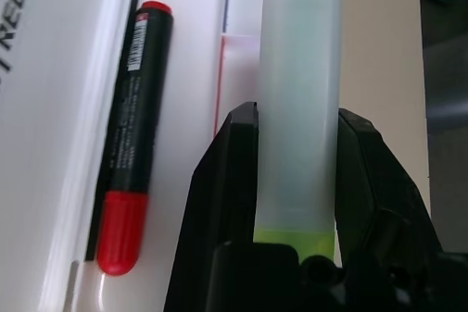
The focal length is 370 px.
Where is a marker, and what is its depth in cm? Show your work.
Location: (141, 76)
Edge pixels: (112, 275), (150, 1)
Apparent size = √((150 − 112)² + (275 − 1)²) = 277 px
Physical size ≈ 12.6 cm
Depth = focal length × physical size / apparent size = 370 × 12.6 / 277 = 16.8 cm
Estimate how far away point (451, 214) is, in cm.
85.0
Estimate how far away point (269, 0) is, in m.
0.122
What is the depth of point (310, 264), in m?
0.062
